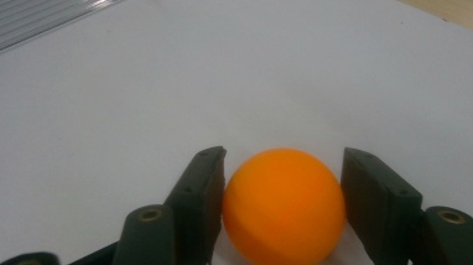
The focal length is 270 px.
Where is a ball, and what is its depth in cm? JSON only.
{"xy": [281, 207], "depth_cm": 6.8}
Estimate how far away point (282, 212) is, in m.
0.068
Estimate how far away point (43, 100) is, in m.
0.152
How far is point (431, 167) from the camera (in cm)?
12.3
